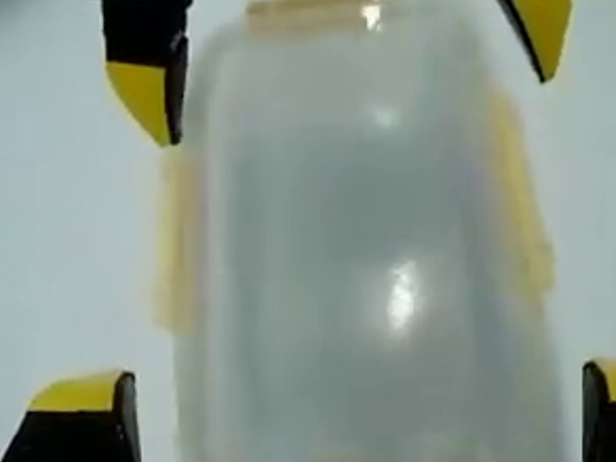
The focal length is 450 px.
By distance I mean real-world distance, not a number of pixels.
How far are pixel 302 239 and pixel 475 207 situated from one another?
0.261 feet

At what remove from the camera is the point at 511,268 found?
0.590ft

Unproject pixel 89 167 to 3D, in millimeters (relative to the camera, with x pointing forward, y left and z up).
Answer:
(244, 131, 33)

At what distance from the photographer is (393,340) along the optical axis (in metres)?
0.18

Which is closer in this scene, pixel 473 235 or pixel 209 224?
pixel 473 235

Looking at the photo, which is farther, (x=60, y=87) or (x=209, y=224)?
(x=60, y=87)

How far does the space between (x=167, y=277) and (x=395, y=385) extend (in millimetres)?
117

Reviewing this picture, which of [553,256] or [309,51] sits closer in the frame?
[553,256]

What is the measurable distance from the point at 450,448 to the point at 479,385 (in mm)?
30

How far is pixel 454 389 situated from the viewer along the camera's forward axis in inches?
6.77

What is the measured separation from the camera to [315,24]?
239 mm

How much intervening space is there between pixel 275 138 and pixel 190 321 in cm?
9.9

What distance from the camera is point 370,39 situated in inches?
8.99

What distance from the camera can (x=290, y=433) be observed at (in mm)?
181

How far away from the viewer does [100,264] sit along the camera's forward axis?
22.4 centimetres

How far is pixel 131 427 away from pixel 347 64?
7.86 inches

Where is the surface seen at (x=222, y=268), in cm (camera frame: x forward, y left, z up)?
(20.9, 4.0, -1.8)

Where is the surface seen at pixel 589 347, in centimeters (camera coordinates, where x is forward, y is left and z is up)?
(16.2, -11.9, -5.5)

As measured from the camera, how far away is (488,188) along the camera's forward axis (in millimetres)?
192

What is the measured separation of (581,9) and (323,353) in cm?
23.9

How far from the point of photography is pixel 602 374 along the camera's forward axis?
0.09 metres

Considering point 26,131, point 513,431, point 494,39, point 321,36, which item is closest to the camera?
point 513,431

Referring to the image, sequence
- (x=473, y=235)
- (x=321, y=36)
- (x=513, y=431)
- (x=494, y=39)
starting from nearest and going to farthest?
1. (x=513, y=431)
2. (x=473, y=235)
3. (x=494, y=39)
4. (x=321, y=36)
